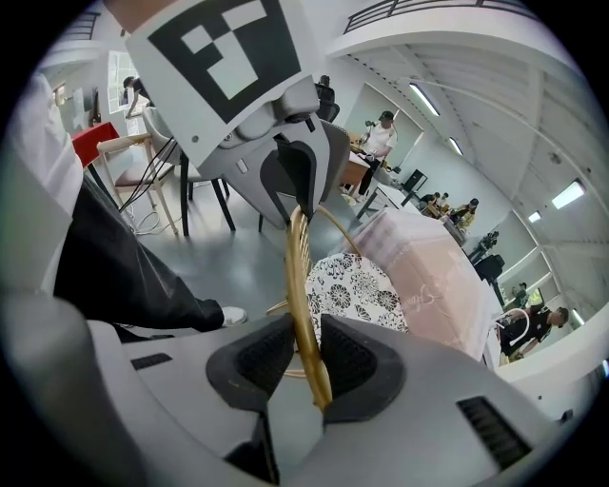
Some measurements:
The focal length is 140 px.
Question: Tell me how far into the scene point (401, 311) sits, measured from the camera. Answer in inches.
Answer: 16.2 in.

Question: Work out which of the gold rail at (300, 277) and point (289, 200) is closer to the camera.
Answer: The gold rail at (300, 277).

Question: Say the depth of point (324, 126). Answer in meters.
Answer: 0.444 m.

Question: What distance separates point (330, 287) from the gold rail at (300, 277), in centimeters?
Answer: 31.2 cm.

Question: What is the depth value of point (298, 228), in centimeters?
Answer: 15.3 cm.

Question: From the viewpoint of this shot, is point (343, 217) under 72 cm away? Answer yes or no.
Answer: No.

